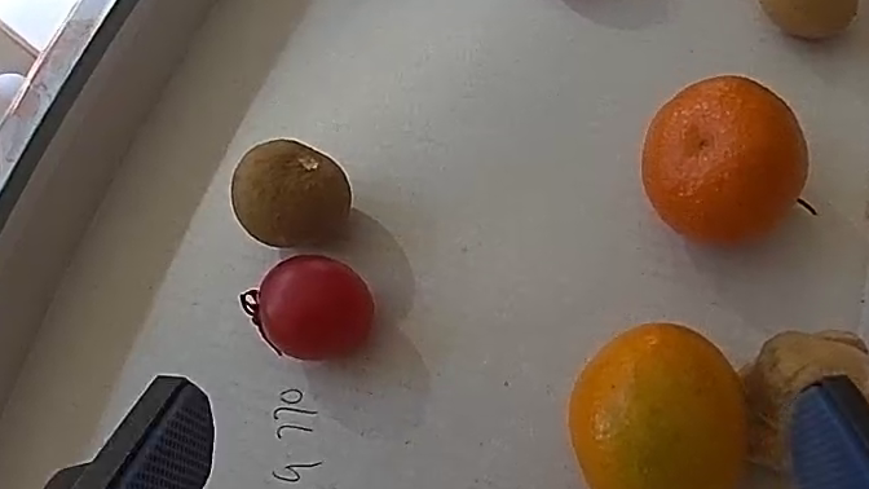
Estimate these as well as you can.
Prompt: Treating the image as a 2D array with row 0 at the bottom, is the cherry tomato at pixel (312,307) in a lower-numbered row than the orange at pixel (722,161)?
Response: yes

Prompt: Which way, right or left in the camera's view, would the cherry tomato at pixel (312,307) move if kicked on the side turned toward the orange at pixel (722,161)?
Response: left

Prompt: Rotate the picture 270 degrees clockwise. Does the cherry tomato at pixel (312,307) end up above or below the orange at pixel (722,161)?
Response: below

